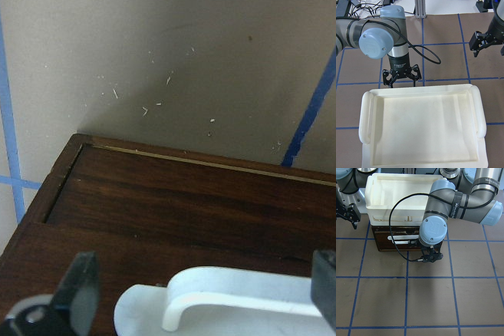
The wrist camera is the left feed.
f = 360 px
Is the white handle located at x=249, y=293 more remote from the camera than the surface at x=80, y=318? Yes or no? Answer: yes
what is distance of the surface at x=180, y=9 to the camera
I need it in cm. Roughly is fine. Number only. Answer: 24
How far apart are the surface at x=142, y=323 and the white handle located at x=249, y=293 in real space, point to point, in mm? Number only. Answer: 56
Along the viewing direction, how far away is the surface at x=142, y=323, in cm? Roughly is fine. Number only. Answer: 18
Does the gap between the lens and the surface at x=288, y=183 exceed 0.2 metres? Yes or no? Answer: yes
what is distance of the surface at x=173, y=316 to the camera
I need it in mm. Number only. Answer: 170
